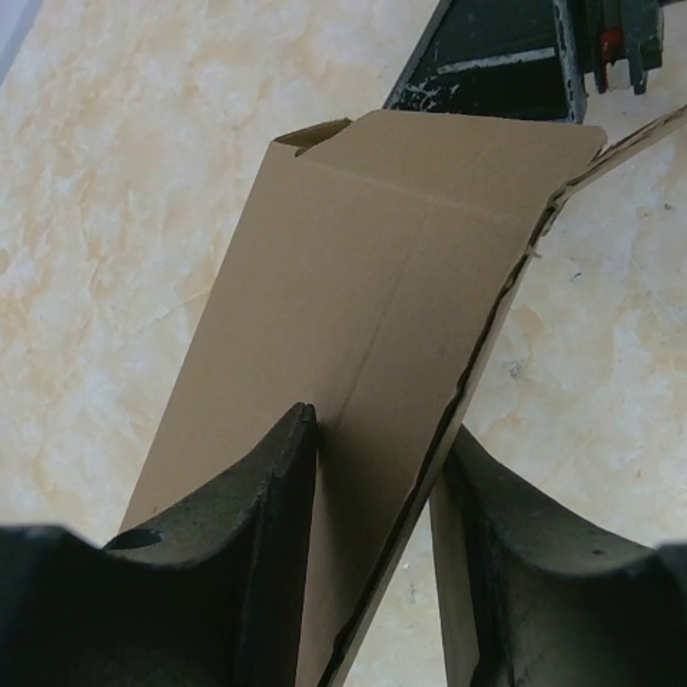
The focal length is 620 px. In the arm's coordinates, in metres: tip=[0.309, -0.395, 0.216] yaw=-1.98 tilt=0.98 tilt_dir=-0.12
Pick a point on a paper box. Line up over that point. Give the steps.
Paper box: pixel (385, 242)
Spot straight below the gripper: (372, 423)
Offset right in the picture ≈ 0.005 m
Offset up in the picture ≈ 0.043 m
Picture right, in the arm's axes = (cos(yaw), sin(yaw)) = (cos(-1.98), sin(-1.98)) = (-0.398, -0.917)
Picture up, in the arm's axes = (-sin(yaw), cos(yaw)) = (0.917, -0.398)
Move = offset right * picture right + offset up * picture up = 0.005 * (-0.398, -0.917) + 0.043 * (0.917, -0.398) = (0.037, -0.022) m
Target = tip + move = (0.309, -0.395) + (0.037, -0.022) = (0.346, -0.417) m
Length of the move = sqrt(0.037^2 + (-0.022)^2) = 0.043 m
Lined up before the move (within 0.02 m)? 0.043 >= 0.02, so no
